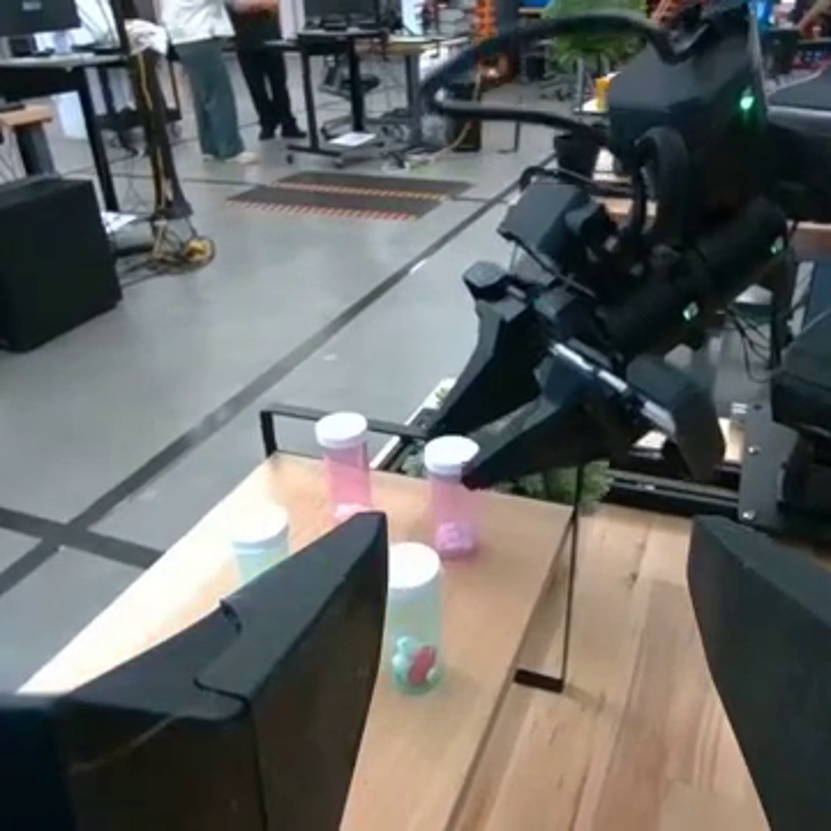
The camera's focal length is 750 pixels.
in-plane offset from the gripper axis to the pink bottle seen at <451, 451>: Left by 2.8 centimeters / down by 8.4 centimeters
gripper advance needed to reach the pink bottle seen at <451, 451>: 24.4 centimeters
